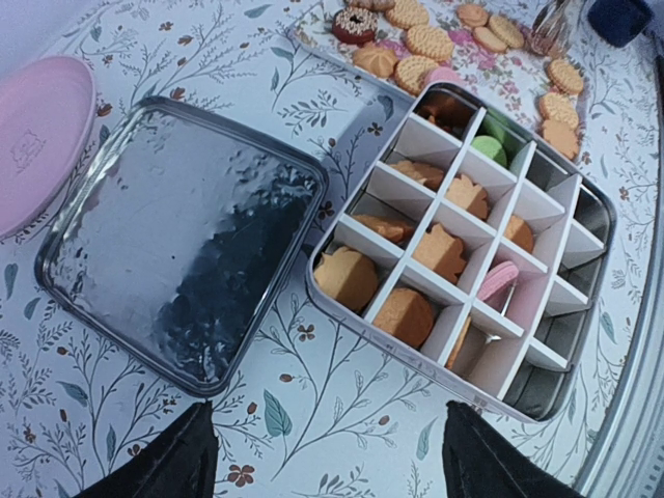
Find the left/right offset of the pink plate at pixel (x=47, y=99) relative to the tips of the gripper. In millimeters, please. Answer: Left: 287 mm.
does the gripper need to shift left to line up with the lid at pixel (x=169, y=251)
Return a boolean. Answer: True
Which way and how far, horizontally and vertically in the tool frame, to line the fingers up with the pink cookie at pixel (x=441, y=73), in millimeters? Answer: Right: 95 mm; up: 104 mm.
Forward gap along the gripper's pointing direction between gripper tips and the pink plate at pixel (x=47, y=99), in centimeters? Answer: 23.4 cm.
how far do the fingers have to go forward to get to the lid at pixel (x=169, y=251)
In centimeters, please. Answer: 14.5 cm.
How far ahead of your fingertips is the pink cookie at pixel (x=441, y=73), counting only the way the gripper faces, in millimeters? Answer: 244 mm.
